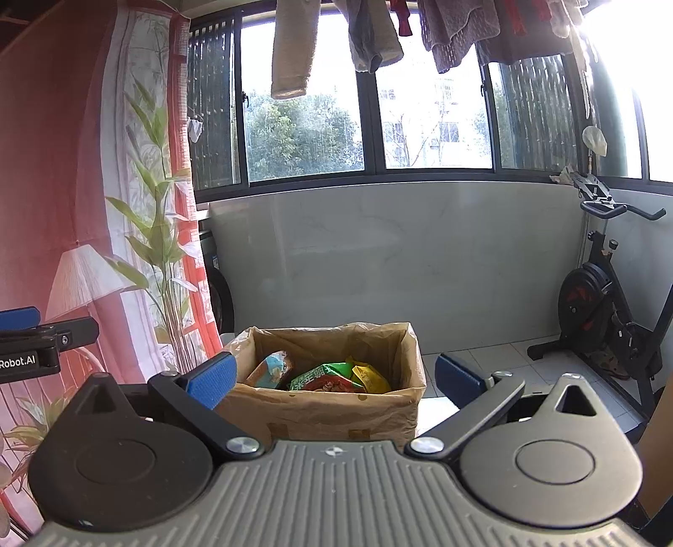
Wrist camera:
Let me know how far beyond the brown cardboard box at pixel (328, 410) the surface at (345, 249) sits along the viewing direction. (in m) 1.26
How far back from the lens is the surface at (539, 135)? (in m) 1.55
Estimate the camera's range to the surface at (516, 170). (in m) 1.56
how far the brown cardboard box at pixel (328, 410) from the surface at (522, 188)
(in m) 1.69
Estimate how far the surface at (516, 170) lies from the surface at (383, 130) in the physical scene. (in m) 0.83
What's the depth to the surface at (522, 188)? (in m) 1.49
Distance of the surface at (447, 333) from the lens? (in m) 1.73
